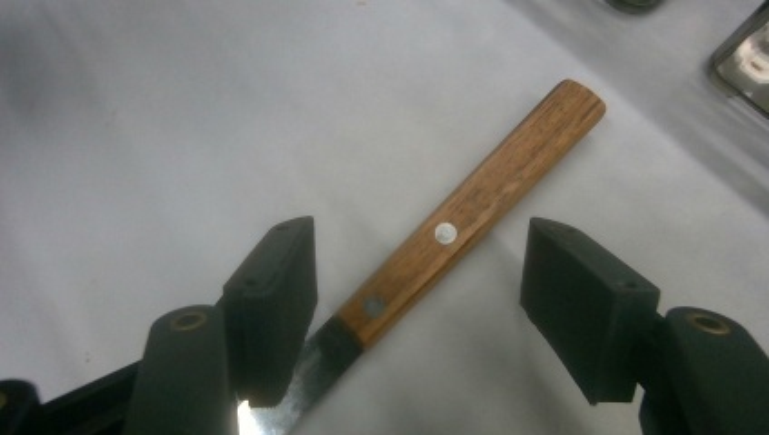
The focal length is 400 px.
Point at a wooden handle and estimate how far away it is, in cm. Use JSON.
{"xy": [566, 113], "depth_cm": 11.2}
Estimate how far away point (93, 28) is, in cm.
14.9
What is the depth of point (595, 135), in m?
0.125
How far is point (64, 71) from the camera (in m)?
0.144
